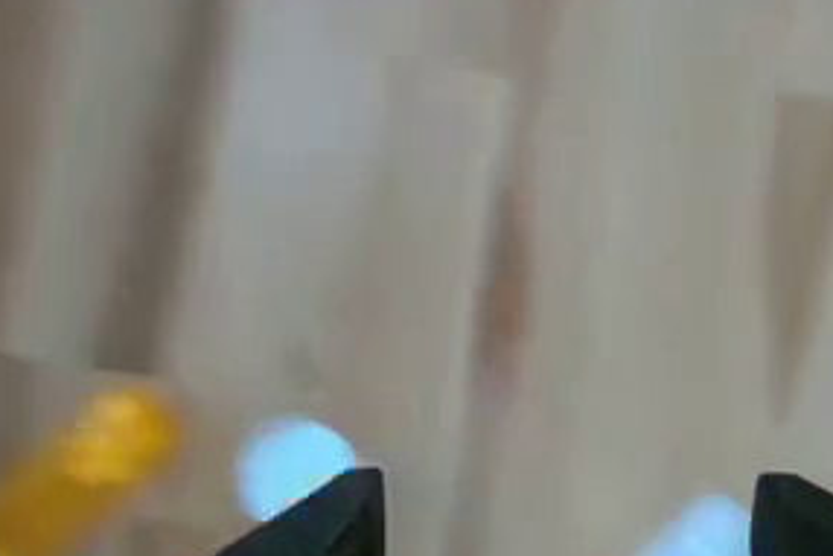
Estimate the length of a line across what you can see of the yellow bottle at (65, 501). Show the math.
True size ≈ 2.7 cm
Edges: (34, 454), (89, 537)
Size in the image = √((89 − 34)² + (537 − 454)²) = 100 px
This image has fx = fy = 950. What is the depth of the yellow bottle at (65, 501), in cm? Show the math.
Distance = focal length × true size ÷ size in the image = 950 × 2.7 ÷ 100 = 25.6 cm
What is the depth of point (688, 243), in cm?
31.8
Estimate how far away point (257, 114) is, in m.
0.287
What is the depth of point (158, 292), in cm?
27.6
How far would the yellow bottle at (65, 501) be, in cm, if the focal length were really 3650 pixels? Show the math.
Distance = focal length × true size ÷ size in the image = 3650 × 2.7 ÷ 100 = 98.5 cm
